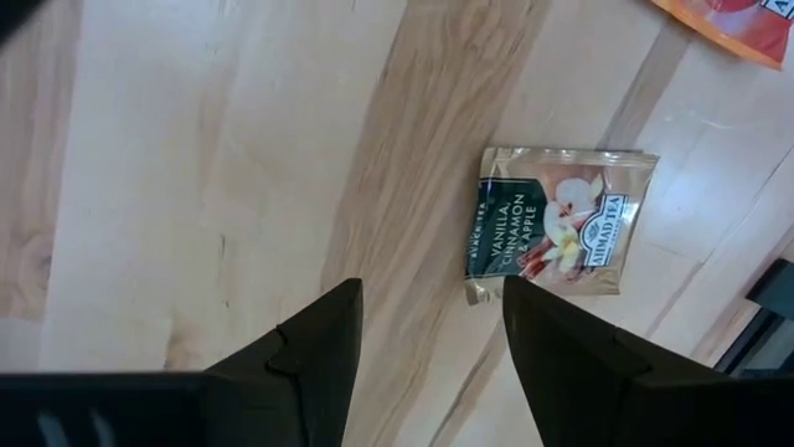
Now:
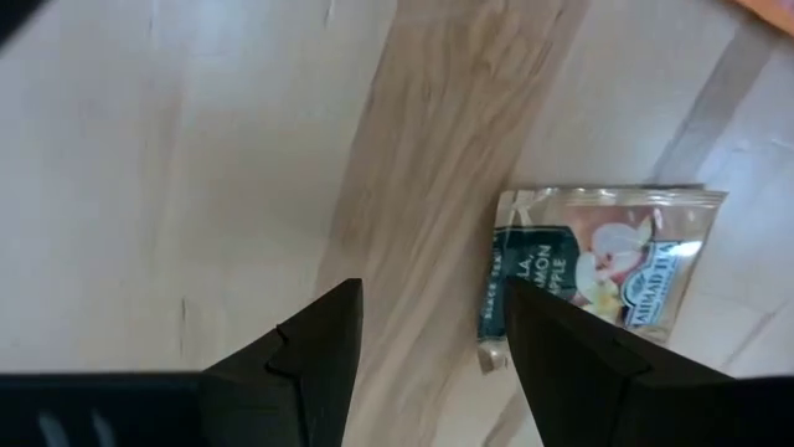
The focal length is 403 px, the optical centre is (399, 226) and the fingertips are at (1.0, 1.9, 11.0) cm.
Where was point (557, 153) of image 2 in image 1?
[529, 118]
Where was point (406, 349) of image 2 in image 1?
[406, 284]
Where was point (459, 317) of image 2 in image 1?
[451, 255]
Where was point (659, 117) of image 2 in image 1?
[606, 93]
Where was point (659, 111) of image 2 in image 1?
[606, 88]
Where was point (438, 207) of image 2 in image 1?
[436, 160]
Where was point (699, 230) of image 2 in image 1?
[639, 186]
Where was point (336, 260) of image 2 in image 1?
[353, 202]
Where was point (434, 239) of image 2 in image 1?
[432, 187]
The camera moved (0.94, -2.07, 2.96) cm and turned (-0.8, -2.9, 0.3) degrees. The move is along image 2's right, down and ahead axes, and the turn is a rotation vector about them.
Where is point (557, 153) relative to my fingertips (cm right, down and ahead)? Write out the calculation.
Match in image 1: (529, 118)
Lens distortion: small
Corrected for the turn = (529, 118) rotated by (0.8, 2.9, -0.3) degrees = (552, 109)
Shift in y = 109 − 153 = -44 px
Pixels from centre = 109 − 226 = -117 px
Depth = (focal length × move down − pixels from centre × move ahead) ÷ shift = (403 × (-2.07) − (-117) × 2.96) ÷ (-44) = (-834.21 − (-346.32)) ÷ (-44) = -487.89 ÷ (-44) = 11.1 cm
Right of the camera = (x − centre x) × depth ÷ focal length = (557 − 399) × 11.1 ÷ 403 = 4.4 cm
Down from the camera = (y − centre y) × depth ÷ focal length = (153 − 226) × 11.1 ÷ 403 = -2.0 cm
From the fingertips = (right, down, depth) − fingertips = (4.4, -2.0, 11.1) − (1.0, 1.9, 11.0) = (3.4, -3.9, 0.1) cm
Would closing now pinch that exact spot? no
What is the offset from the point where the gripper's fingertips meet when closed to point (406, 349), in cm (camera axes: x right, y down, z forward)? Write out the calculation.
Match in image 1: (406, 284)
Lens distortion: small
Corrected for the turn = (406, 284) rotated by (0.8, 2.9, -0.3) degrees = (427, 278)
Shift in y = 278 − 349 = -71 px
Pixels from centre = 278 − 226 = 52 px
Depth = (focal length × move down − pixels from centre × move ahead) ÷ shift = (403 × (-2.07) − 52 × 2.96) ÷ (-71) = (-834.21 − 153.92) ÷ (-71) = -988.13 ÷ (-71) = 13.9 cm
Right of the camera = (x − centre x) × depth ÷ focal length = (406 − 399) × 13.9 ÷ 403 = 0.2 cm
Down from the camera = (y − centre y) × depth ÷ focal length = (349 − 226) × 13.9 ÷ 403 = 4.2 cm
From the fingertips = (right, down, depth) − fingertips = (0.2, 4.2, 13.9) − (1.0, 1.9, 11.0) = (-0.8, 2.3, 2.9) cm
Would closing now pinch that exact spot? no
